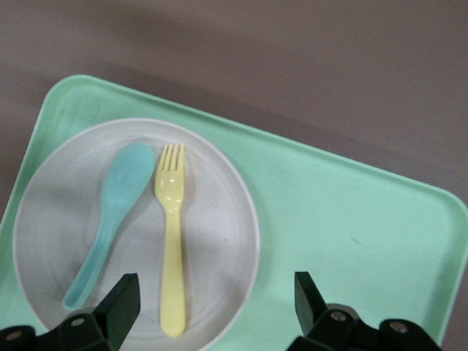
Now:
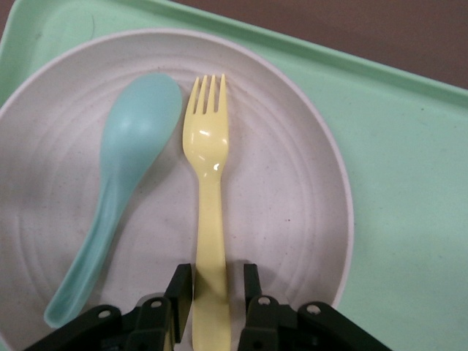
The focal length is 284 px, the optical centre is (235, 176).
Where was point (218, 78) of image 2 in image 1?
[179, 146]
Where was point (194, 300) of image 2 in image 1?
[162, 293]
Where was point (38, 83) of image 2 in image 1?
[62, 151]
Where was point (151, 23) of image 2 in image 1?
[137, 105]
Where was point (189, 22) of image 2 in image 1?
[162, 106]
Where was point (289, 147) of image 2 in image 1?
[225, 191]
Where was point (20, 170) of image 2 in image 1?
[48, 205]
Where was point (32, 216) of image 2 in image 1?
[54, 236]
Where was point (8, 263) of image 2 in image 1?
[39, 267]
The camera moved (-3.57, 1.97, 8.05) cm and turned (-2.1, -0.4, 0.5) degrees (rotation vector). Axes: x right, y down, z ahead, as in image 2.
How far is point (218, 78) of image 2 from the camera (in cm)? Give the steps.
Same point in image 1: (179, 146)
Lens distortion: small
With the camera's turn undone = (179, 146) rotated by (2.1, 0.4, -0.5) degrees = (181, 136)
Shift in y = 136 − 78 = 58 px
Pixels from centre = 136 − 176 = -40 px
Depth = (focal length × move down − pixels from centre × move ahead) ÷ shift = (284 × 1.97 − (-40) × 8.05) ÷ 58 = (559.48 − (-322)) ÷ 58 = 881.48 ÷ 58 = 15.2 cm
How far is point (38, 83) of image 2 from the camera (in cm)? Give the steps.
Same point in image 1: (62, 151)
Lens distortion: small
With the camera's turn undone = (62, 151) rotated by (2.1, 0.4, -0.5) degrees = (64, 142)
Shift in y = 142 − 83 = 59 px
Pixels from centre = 142 − 176 = -34 px
Depth = (focal length × move down − pixels from centre × move ahead) ÷ shift = (284 × 1.97 − (-34) × 8.05) ÷ 59 = (559.48 − (-273.7)) ÷ 59 = 833.18 ÷ 59 = 14.1 cm
